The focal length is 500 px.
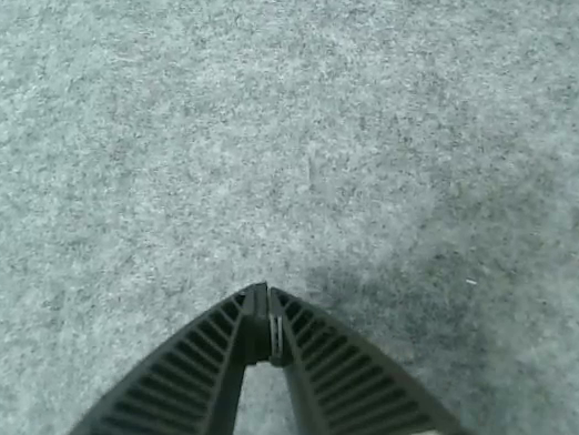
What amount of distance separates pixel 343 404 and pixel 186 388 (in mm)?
29

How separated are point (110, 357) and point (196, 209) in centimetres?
6.2

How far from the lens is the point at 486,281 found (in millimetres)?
174

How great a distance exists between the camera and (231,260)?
186mm

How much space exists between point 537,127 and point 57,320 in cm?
19.6

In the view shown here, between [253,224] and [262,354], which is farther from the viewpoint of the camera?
[253,224]

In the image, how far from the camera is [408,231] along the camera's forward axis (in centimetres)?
18.4

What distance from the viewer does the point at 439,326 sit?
0.555ft

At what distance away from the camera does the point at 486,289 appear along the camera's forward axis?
6.80 inches

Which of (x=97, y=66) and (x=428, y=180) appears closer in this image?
(x=428, y=180)

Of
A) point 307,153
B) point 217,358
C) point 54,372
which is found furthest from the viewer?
point 307,153

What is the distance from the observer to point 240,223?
192 millimetres

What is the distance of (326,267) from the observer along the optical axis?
181mm

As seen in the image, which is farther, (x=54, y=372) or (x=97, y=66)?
(x=97, y=66)

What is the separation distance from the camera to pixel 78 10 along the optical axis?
9.80 inches

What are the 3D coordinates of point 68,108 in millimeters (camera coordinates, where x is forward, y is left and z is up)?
(223, 98, 48)

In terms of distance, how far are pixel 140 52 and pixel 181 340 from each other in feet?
0.56

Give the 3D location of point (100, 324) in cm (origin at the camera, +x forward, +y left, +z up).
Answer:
(18.1, 6.7, -3.8)

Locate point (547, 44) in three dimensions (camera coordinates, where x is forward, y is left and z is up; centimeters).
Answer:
(21.3, -11.1, 7.4)

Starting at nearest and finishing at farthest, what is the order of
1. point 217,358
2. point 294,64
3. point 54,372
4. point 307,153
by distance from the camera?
1. point 217,358
2. point 54,372
3. point 307,153
4. point 294,64

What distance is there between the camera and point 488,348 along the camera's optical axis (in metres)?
0.17

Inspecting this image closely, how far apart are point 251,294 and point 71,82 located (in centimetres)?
15.8

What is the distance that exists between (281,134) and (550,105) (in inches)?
4.31
